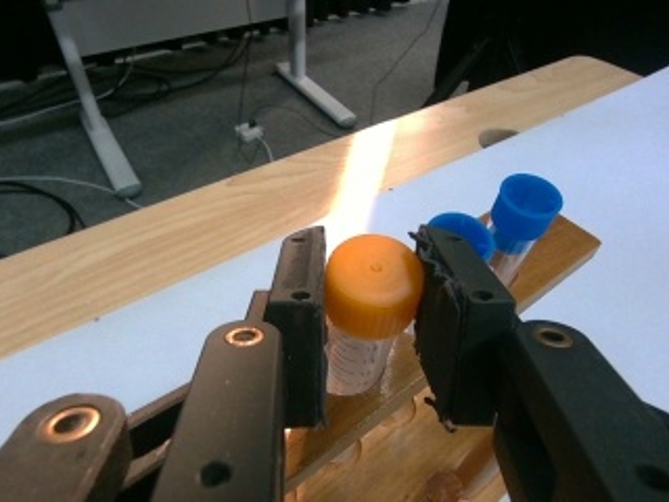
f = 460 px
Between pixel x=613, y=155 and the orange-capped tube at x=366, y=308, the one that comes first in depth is the orange-capped tube at x=366, y=308.
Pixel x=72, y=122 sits 1527 millimeters from the camera.
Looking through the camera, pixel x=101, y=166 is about 1364 millimeters away.
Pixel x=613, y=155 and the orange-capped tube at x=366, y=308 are 362 millimeters apart.
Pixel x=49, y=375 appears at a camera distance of 208 millimeters.
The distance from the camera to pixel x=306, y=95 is 1658 millimeters.
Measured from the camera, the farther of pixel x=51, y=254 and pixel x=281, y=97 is pixel x=281, y=97.
